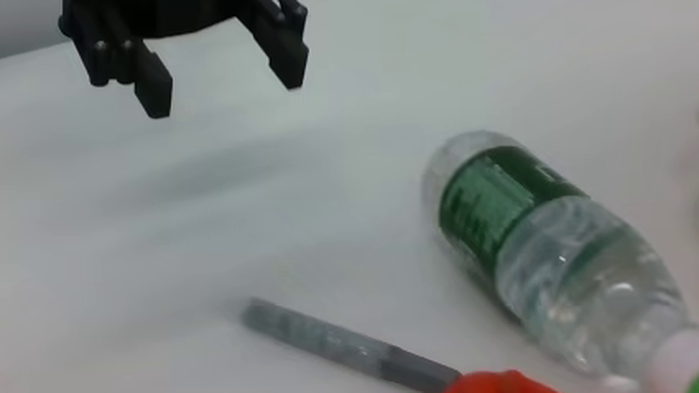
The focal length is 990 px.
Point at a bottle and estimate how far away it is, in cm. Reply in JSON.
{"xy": [594, 295], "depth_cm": 40.2}
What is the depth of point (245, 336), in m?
0.473
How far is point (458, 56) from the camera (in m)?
0.713
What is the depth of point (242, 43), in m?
0.800
